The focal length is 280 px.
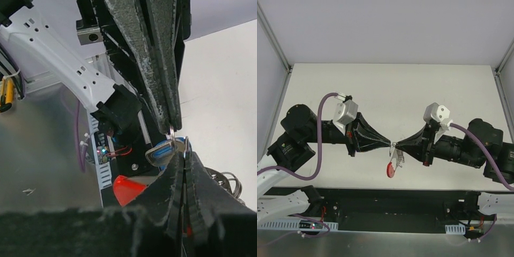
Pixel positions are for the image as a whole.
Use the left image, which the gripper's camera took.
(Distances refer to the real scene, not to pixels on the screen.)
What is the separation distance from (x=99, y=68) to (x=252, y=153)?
0.473 meters

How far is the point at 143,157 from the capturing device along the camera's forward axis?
0.605m

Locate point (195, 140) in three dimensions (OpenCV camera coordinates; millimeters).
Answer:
(144, 25, 595)

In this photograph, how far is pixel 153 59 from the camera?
0.144 m

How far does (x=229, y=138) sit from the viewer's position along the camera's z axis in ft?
1.872

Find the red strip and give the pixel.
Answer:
(129, 187)

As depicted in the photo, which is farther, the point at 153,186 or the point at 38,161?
the point at 38,161

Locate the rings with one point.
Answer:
(225,180)

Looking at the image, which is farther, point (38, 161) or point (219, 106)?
point (38, 161)

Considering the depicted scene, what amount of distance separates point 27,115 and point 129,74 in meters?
0.651

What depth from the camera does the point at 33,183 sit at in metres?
0.659

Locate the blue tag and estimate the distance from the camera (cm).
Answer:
(161,154), 16.1 cm

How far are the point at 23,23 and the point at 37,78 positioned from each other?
0.389 m

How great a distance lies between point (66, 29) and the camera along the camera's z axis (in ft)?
2.492

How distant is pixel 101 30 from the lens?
186mm

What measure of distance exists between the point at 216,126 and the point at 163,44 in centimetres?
48.8

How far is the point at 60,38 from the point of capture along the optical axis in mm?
506

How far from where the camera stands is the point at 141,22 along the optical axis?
0.468 ft

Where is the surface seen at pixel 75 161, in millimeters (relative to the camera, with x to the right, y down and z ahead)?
(-111, 71, 658)

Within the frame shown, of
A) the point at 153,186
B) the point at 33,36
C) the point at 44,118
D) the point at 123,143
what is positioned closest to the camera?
the point at 153,186
